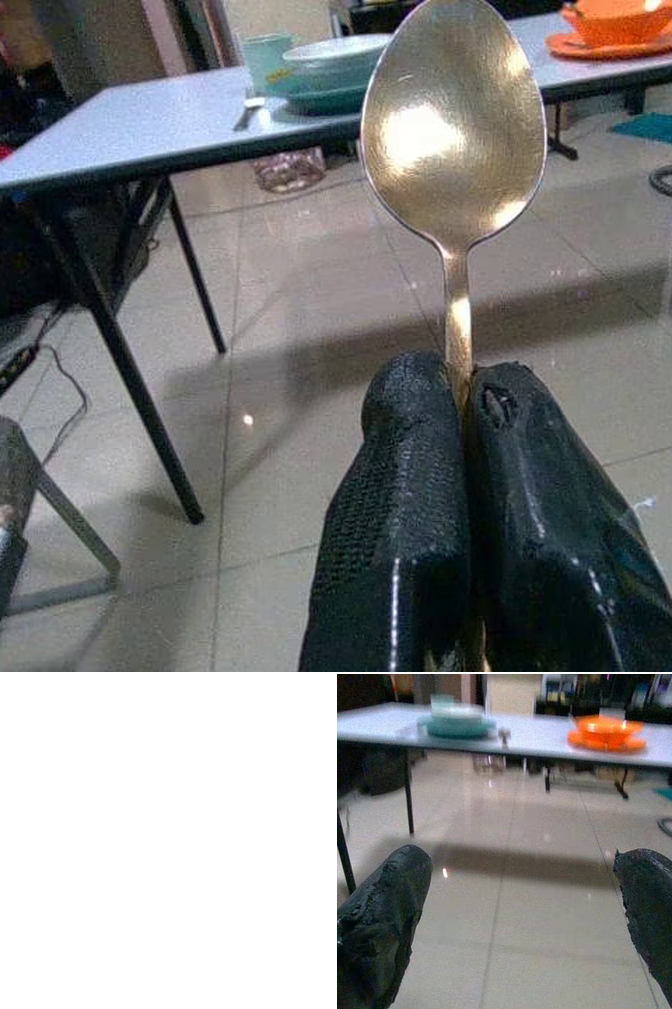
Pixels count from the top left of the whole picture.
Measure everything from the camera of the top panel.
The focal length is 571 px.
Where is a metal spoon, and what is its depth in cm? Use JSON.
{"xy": [451, 128], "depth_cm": 11.8}
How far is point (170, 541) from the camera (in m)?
0.96
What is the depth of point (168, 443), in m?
0.91
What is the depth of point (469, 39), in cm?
11.8
